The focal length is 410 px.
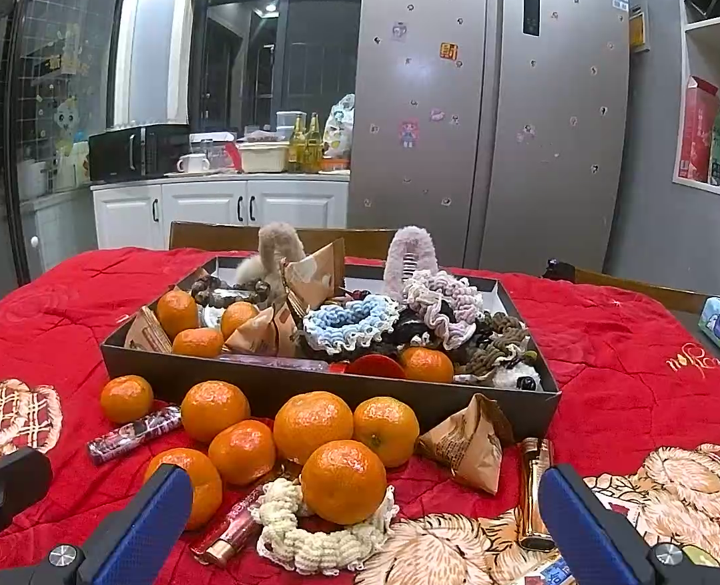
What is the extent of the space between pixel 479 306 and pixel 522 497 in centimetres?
14.6

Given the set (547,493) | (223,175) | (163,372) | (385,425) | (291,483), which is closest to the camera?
(547,493)

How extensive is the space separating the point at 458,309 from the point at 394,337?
61 mm

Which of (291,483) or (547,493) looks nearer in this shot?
(547,493)

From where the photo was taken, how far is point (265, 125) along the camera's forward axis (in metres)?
2.032

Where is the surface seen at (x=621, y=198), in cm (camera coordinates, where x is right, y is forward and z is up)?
(89.4, 119.2, 35.7)

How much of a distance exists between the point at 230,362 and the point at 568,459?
21.9cm

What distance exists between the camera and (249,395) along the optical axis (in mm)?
244

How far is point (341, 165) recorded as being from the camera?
5.799 feet

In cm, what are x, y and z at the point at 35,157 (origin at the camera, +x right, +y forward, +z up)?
(-150.2, 141.0, 69.5)

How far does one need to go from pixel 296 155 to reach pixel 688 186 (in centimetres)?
148.3

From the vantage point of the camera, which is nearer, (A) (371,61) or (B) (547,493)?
(B) (547,493)

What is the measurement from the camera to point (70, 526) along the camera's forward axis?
14.6 cm

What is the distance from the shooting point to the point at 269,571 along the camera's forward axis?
0.479ft

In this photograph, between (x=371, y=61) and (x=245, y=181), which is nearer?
(x=371, y=61)

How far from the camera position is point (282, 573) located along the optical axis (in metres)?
0.146

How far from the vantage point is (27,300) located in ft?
1.317

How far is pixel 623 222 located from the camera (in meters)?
1.187

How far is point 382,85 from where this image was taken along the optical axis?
3.752 feet

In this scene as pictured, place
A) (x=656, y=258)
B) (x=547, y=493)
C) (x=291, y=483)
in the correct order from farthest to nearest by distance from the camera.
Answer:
(x=656, y=258), (x=291, y=483), (x=547, y=493)

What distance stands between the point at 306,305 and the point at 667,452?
0.292 m

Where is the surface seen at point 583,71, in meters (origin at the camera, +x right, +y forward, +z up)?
(0.698, 1.038, 0.733)

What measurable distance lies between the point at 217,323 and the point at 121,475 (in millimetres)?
145
